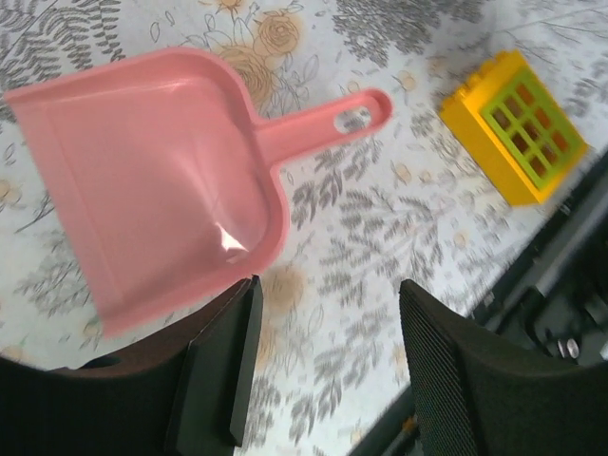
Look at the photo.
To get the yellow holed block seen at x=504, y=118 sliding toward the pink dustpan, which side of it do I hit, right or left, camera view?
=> right
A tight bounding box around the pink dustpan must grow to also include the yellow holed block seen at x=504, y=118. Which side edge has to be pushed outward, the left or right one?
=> right
